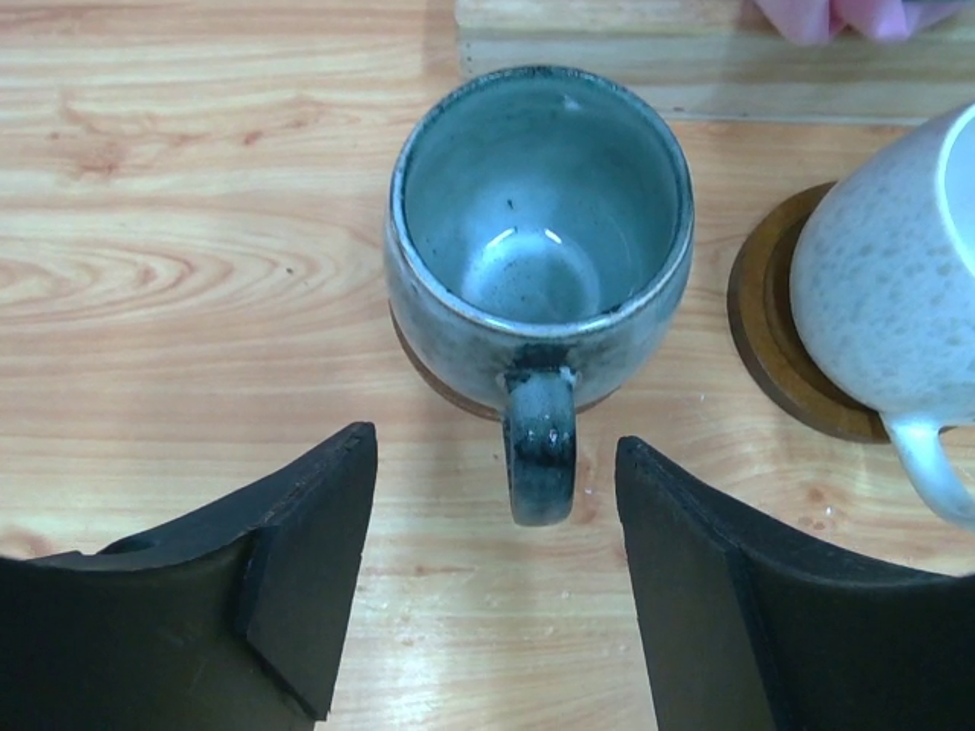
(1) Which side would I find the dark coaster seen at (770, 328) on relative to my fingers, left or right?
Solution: Right.
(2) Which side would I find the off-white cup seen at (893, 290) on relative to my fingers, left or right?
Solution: Right.
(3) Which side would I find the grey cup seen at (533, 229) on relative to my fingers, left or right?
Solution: Right.
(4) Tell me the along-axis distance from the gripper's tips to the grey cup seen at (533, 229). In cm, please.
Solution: Approx. 11.0 cm.
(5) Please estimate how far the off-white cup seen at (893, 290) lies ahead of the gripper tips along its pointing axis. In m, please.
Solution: Approx. 0.044 m.
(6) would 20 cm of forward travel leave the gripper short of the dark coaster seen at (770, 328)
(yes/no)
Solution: No.
